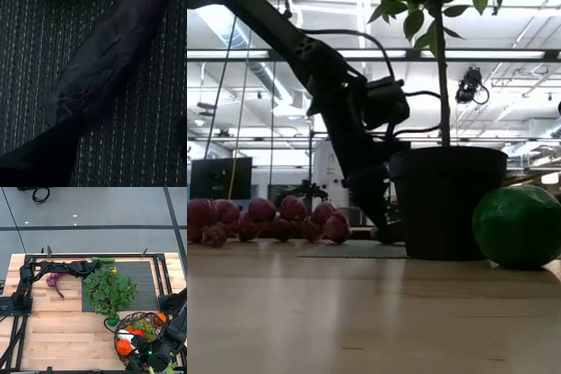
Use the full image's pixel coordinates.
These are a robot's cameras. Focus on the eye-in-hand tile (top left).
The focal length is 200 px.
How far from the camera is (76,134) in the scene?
0.100m

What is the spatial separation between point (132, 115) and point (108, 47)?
48mm

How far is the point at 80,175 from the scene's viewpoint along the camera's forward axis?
138 millimetres

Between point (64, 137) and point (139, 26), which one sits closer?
point (64, 137)

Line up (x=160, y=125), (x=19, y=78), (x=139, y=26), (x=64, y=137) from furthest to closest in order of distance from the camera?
(x=19, y=78), (x=160, y=125), (x=139, y=26), (x=64, y=137)

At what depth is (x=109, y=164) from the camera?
0.133 meters

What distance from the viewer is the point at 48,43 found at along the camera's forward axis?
145 mm

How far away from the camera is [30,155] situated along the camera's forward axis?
2.60 inches

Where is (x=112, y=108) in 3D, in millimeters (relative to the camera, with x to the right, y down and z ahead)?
(12, 10, 133)

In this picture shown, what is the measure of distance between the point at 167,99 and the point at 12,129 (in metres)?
0.109

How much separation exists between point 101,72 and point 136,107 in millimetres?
37

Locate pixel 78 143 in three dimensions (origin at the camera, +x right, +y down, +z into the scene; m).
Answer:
(-0.010, 0.034, 0.138)

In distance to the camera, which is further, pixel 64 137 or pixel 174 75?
pixel 174 75

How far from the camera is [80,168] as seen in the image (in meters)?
0.138

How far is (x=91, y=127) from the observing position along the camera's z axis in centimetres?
13.6

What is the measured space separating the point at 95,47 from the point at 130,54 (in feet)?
0.063

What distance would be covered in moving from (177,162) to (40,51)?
11.8 centimetres

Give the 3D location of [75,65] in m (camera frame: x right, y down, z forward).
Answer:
(-0.009, -0.015, 0.112)

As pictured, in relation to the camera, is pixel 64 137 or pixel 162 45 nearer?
pixel 64 137

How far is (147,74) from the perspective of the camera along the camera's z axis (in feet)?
0.422

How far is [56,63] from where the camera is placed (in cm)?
14.3

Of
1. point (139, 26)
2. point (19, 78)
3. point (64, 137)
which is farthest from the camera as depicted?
point (19, 78)

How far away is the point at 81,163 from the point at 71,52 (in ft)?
0.247
